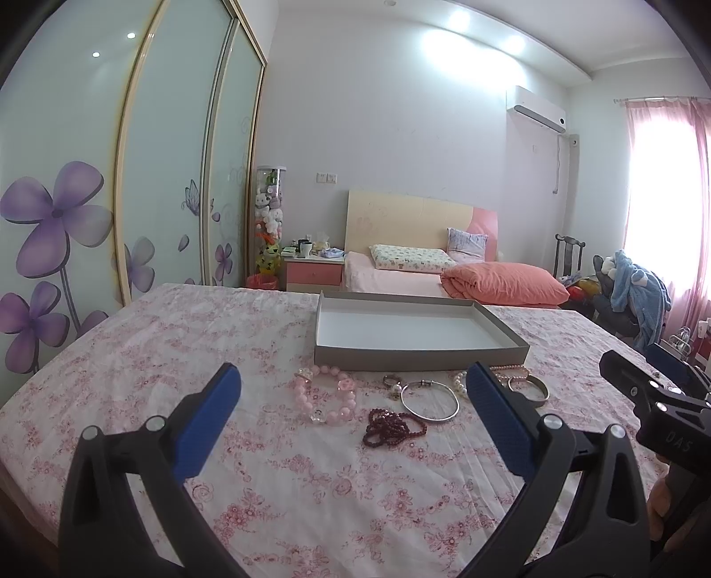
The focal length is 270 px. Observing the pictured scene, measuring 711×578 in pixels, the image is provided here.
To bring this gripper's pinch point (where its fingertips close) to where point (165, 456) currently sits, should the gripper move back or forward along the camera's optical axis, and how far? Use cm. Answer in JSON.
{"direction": "back", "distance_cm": 8.0}

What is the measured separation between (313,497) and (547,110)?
353.7 centimetres

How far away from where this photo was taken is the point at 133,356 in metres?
0.279

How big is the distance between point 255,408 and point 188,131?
4.728 feet

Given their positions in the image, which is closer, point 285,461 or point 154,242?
point 285,461

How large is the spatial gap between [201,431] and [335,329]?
37.1 cm

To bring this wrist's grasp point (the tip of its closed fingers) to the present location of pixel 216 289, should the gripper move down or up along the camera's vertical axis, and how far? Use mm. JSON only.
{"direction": "up", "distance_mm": 36}

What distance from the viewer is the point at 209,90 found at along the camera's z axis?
109.9 cm

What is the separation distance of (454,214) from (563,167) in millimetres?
1745

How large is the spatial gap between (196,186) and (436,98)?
219.6cm

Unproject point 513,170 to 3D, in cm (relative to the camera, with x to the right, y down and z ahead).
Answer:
(165.4, -124.7, 229.2)

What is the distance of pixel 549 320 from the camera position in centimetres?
55.6

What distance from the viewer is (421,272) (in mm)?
2001

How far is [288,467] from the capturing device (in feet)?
0.619

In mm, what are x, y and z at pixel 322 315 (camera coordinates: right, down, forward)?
(-56, 46, 483)

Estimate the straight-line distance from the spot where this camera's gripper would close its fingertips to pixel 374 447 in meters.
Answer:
0.144

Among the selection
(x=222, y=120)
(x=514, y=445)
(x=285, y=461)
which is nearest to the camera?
(x=514, y=445)

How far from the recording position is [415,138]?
7.082 ft

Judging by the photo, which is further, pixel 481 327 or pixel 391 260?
pixel 391 260

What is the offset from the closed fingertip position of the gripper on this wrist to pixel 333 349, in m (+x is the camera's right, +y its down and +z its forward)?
(-0.024, 0.037, 0.192)

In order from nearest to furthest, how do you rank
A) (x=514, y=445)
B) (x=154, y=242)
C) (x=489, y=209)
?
(x=514, y=445)
(x=154, y=242)
(x=489, y=209)

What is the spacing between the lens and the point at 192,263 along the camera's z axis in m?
1.350

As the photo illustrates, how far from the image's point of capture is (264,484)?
16.8cm

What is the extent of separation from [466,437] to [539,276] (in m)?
1.483

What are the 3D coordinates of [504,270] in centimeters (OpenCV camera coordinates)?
(84.4, -11.0, 137.4)

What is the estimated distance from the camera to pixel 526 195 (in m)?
2.386

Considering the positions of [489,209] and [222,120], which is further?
[489,209]
